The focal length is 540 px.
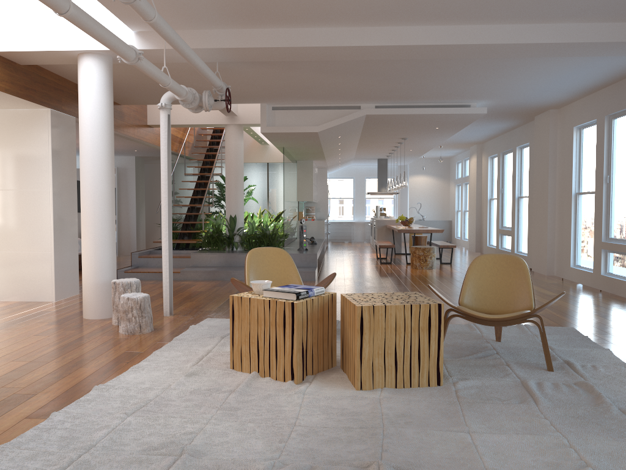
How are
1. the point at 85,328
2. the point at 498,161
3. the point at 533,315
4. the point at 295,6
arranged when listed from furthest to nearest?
the point at 498,161
the point at 85,328
the point at 295,6
the point at 533,315

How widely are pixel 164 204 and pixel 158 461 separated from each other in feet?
11.5

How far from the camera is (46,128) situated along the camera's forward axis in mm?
6356

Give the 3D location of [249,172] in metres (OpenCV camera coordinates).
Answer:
(-1.62, -1.60, 13.86)

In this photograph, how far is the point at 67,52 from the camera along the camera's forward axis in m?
5.31

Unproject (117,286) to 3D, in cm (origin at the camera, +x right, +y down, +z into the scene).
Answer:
(-185, 49, 513)

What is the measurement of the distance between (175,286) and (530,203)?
6.57 metres

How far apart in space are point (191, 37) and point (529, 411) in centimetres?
429

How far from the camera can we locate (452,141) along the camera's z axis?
12.9 m

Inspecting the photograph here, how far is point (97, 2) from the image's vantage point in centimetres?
519

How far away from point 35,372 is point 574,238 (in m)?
7.52

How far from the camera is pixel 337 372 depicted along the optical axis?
362cm

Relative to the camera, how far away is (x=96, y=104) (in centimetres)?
533

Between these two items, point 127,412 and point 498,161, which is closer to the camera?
point 127,412

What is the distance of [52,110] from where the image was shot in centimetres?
638

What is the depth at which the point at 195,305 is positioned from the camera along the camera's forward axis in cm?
618

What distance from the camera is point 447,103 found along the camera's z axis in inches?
325

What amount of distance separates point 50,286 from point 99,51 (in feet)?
9.42

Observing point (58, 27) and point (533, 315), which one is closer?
point (533, 315)

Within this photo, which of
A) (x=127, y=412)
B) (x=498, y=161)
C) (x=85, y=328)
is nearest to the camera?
(x=127, y=412)

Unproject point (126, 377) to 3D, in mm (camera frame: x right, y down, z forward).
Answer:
(-1214, 927, 3536)

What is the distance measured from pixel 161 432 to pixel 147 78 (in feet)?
16.9
